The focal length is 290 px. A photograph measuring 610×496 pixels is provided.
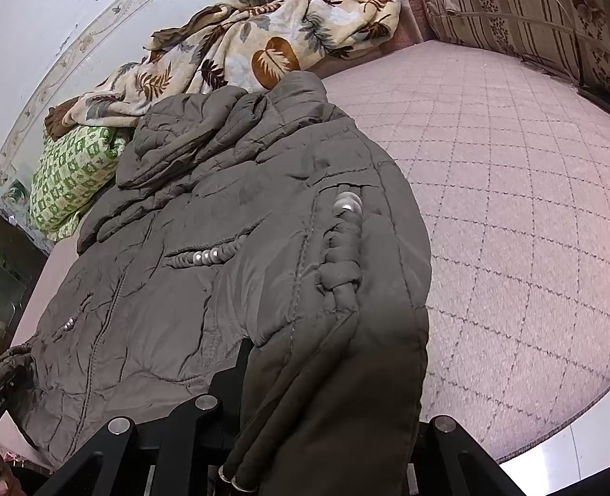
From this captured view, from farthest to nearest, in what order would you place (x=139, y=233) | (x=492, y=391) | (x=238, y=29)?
(x=238, y=29) → (x=139, y=233) → (x=492, y=391)

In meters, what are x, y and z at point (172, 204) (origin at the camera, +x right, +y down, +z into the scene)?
(-0.164, -0.057, 0.331)

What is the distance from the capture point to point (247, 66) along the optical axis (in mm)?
562

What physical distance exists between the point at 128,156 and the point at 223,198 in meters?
0.294

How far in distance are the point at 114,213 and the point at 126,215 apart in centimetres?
3.0

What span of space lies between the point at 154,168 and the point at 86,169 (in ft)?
1.519

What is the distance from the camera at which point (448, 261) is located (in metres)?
0.159

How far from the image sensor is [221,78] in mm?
576

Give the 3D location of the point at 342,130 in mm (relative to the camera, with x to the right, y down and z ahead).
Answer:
(38, -115, 264)

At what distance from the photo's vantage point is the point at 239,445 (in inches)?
2.54

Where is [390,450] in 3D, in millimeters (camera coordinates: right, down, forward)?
(24, 52, 60)

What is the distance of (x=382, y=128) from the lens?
0.300 meters

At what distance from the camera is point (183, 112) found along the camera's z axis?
38.6 centimetres

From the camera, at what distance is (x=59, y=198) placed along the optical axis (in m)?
0.626

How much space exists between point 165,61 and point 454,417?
893mm

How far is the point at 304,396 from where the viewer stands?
72 millimetres

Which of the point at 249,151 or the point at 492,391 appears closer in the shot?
the point at 492,391

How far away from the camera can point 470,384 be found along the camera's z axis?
113mm

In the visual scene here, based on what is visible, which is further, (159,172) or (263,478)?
(159,172)

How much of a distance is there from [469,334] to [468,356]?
0.47 inches

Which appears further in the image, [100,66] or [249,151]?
[100,66]

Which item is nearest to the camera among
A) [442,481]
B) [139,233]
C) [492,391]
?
[442,481]

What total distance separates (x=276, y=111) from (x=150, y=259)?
0.240m
